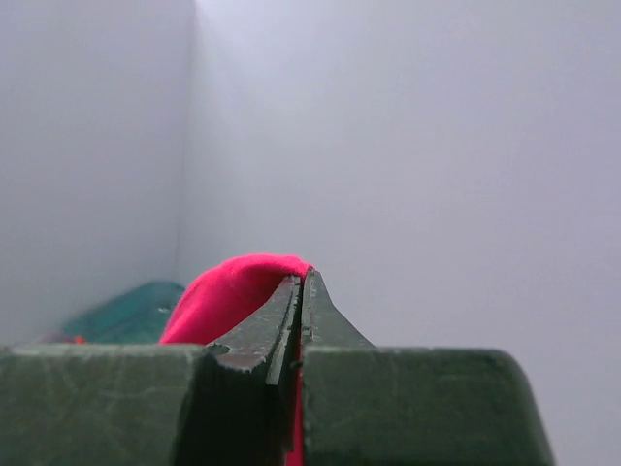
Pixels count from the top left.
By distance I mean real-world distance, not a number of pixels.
A straight line from the point at <132, 222> to the point at <272, 113> would be 49.2 cm long.
In this image, the depth of the point at <596, 340> is roughly 62.0 cm.
The point at <187, 112> and the point at <132, 84> sit about 15.9 cm from each other.
A straight line from the point at <596, 340> to the point at <189, 28> would be 110.0 cm long.
The point at <187, 112> lies at roughly 102.0 cm from the camera.
Looking through the camera, the point at <272, 113> is about 86.5 cm away.
The estimated depth of the point at <185, 24> from the camera is 94.6 cm.
